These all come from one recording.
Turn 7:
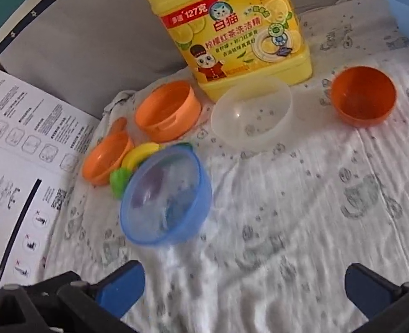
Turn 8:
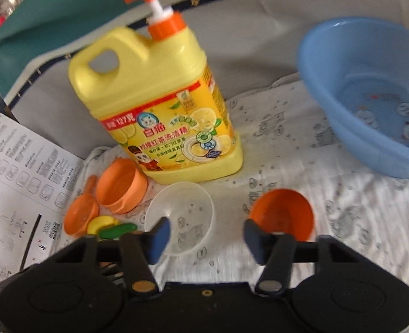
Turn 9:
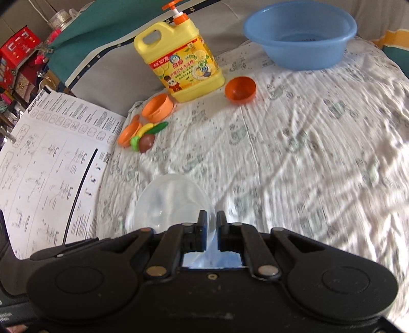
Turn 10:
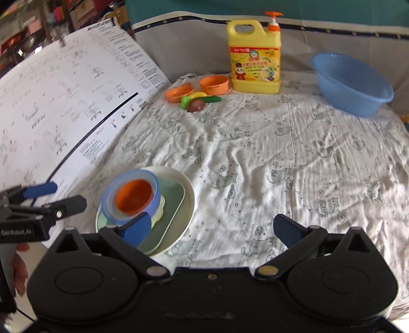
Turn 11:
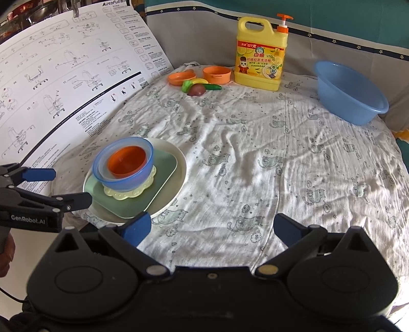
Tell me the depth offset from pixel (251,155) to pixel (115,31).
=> 18.3 cm
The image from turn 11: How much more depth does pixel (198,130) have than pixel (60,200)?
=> 25.6 cm
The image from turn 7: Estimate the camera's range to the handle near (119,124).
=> 51.0 cm
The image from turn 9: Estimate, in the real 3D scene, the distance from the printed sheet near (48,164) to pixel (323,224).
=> 75.6 cm
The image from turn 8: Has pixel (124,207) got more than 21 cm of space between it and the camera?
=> yes
